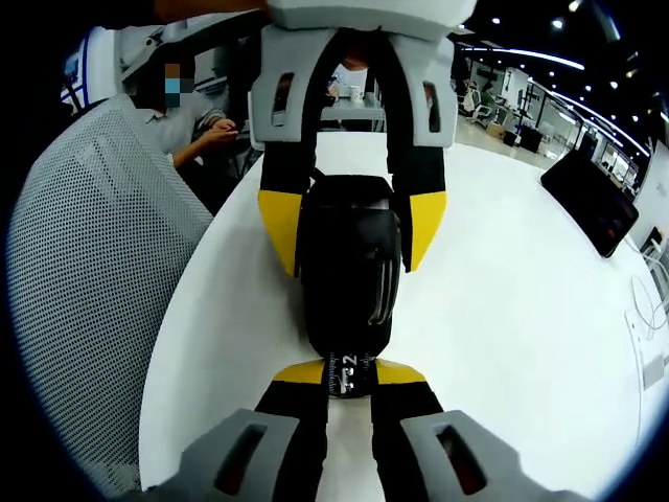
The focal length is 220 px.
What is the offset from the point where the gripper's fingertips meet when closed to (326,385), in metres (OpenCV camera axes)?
(-0.011, -0.005, -0.040)

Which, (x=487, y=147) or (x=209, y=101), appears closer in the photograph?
(x=209, y=101)

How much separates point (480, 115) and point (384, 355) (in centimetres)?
535.7

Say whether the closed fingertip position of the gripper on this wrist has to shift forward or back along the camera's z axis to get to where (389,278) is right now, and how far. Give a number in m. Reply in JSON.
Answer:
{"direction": "back", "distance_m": 0.035}

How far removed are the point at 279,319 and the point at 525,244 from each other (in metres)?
0.268

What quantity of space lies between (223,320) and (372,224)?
0.422 ft

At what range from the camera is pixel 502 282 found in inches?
6.37

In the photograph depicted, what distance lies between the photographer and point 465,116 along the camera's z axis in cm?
363.3

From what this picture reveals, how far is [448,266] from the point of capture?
17.5 cm

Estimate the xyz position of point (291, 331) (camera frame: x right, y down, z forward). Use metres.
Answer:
(-0.035, 0.050, 0.139)

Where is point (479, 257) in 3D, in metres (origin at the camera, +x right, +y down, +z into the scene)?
(0.128, 0.001, 0.181)

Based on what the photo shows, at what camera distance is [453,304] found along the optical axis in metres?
0.150

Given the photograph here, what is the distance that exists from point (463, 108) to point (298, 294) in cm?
541.9

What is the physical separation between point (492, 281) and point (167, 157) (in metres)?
0.354

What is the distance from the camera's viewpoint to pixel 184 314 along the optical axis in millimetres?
142

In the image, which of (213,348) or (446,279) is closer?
(213,348)

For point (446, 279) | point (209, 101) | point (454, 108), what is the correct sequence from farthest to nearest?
point (209, 101), point (446, 279), point (454, 108)

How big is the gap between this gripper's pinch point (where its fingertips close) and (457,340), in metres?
0.076

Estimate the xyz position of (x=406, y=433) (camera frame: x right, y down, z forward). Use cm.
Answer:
(1.8, 5.1, 4.7)

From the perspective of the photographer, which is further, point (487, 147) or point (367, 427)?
point (487, 147)

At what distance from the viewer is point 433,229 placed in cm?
10.9

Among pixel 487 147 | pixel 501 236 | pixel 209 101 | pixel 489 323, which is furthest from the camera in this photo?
pixel 487 147

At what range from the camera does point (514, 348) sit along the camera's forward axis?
0.121 metres

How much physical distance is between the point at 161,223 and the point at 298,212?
180 mm

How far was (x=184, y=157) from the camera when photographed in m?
0.658

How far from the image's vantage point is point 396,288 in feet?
0.312

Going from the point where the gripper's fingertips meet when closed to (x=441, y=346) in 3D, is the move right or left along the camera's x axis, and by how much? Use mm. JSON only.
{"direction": "right", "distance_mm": 62}
